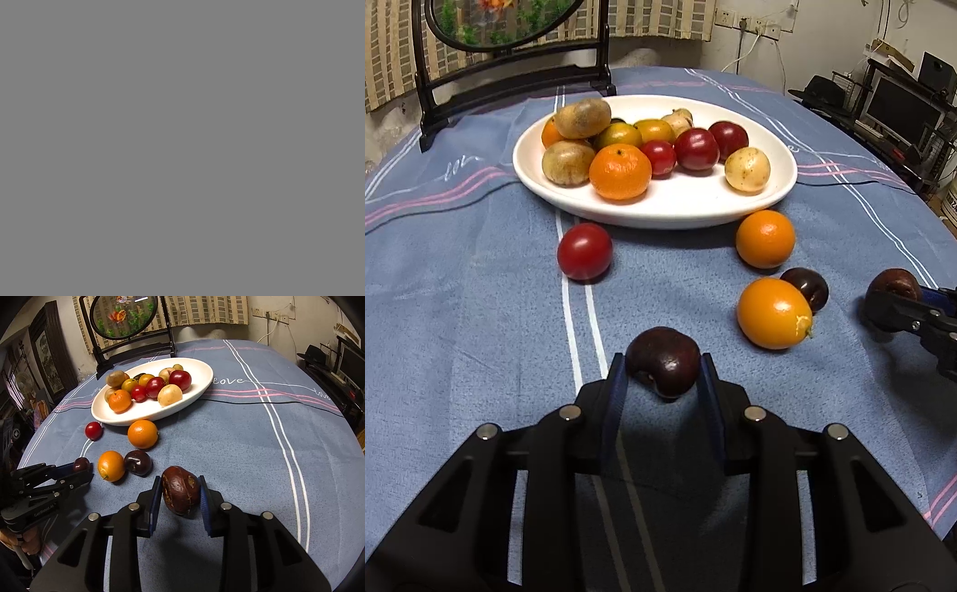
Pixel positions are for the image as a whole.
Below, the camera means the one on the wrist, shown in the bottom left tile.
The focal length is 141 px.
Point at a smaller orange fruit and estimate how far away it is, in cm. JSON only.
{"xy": [111, 465], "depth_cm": 13.9}
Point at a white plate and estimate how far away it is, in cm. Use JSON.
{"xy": [146, 414], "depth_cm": 17.3}
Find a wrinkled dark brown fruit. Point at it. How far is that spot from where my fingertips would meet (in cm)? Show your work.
Where the fingertips would meet: pixel (181, 483), depth ≈ 12.9 cm
Wrinkled dark brown fruit: pixel (180, 494), depth ≈ 9.4 cm
Forward = object depth − fingertip depth = 9.4 − 12.9 = -3.5 cm
Right of the fingertips ≈ -0.1 cm
Down from the fingertips ≈ -0.2 cm
Distance = √(forward² + right² + down²) = √((-3.5)² + (-0.1)² + (-0.2)²) = 3.5 cm
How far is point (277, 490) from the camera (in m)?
0.113
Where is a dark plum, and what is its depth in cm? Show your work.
Location: (138, 462)
Opposite edges: (133, 474), (144, 451)
Apparent size = √((144 − 133)² + (474 − 451)²) = 25 px
Actual size ≈ 2.7 cm
Depth = focal length × actual size ÷ apparent size = 141 × 2.7 ÷ 25 = 15.2 cm
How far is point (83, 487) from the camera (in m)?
0.156
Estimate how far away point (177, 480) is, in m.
0.099
